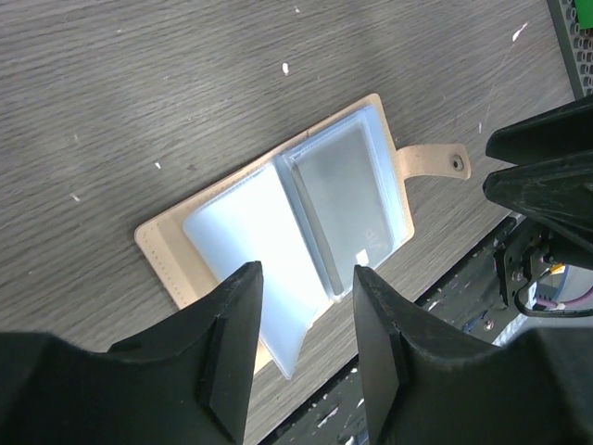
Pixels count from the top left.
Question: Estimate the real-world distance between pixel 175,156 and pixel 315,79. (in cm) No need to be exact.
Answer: 9

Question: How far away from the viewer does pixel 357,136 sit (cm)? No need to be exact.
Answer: 22

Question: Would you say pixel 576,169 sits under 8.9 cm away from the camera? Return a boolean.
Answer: false

